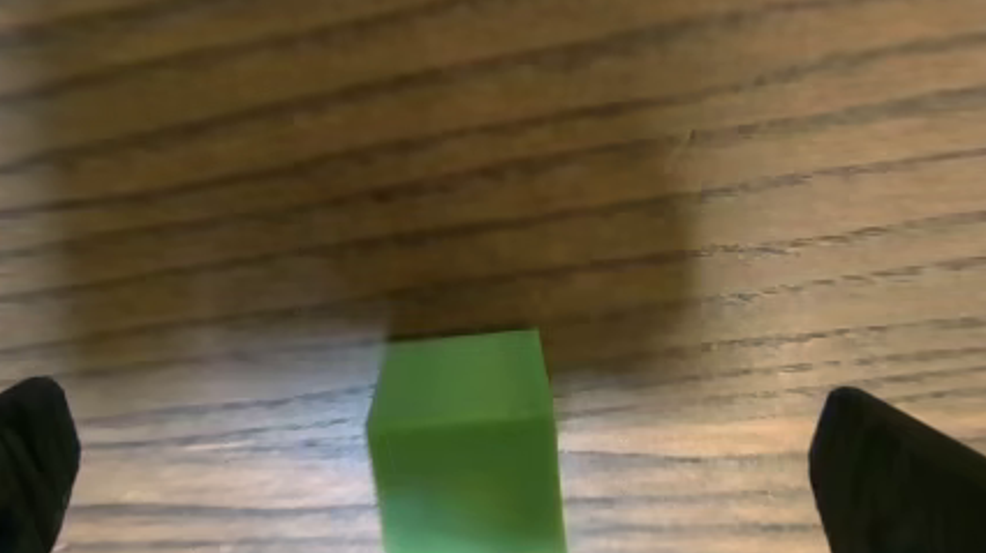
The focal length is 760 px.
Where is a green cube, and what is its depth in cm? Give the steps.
Position in the image: (471, 459)
Opposite edges: (372, 466), (556, 449)
Apparent size = √((556 − 372)² + (466 − 449)²) = 185 px
True size ≈ 2.6 cm
Distance = focal length × true size ÷ apparent size = 760 × 2.6 ÷ 185 = 10.7 cm
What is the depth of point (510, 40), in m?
0.122
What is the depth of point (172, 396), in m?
0.137
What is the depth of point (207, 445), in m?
0.138
